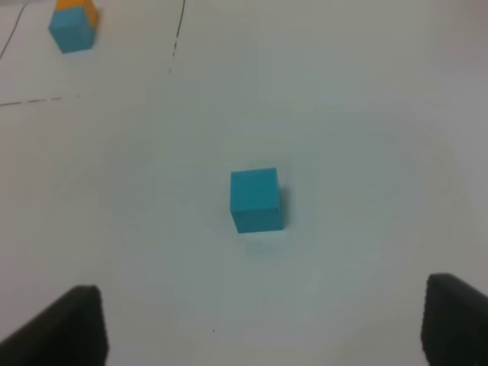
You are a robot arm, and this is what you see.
[request] Tell me if the cyan cube is wider than 9.7cm.
[reply] No
[request] How far is the cyan cube from where the picture was taken? (in cm) No need to be exact.
[reply] 39cm
